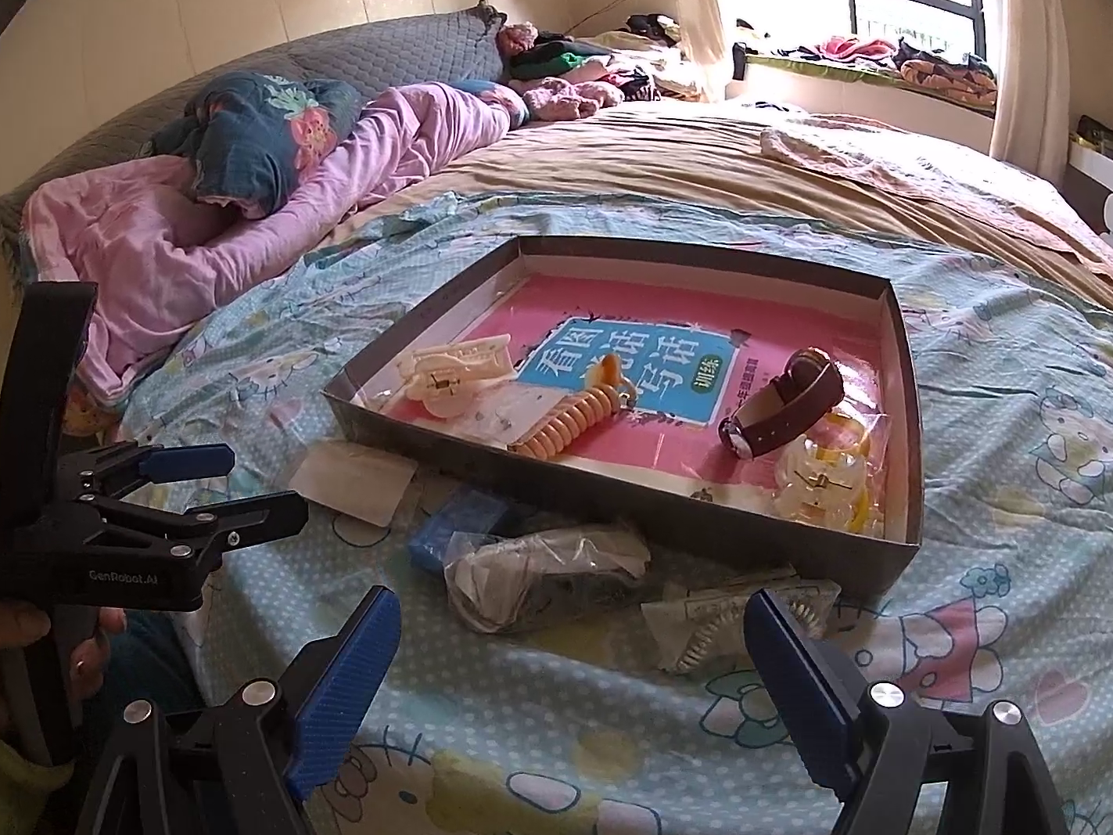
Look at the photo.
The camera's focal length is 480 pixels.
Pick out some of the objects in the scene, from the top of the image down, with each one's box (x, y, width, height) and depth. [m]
teal floral pillow: [144, 71, 220, 148]; 0.424 m
shallow cardboard box: [325, 236, 598, 363]; 0.148 m
clear hair claw clip: [397, 335, 118, 84]; 0.263 m
brown strap watch: [718, 347, 127, 113]; 0.214 m
orange spiral hair tie: [508, 383, 121, 77]; 0.233 m
clear plastic bag: [444, 526, 207, 108]; 0.166 m
clear plastic bag: [641, 569, 200, 106]; 0.156 m

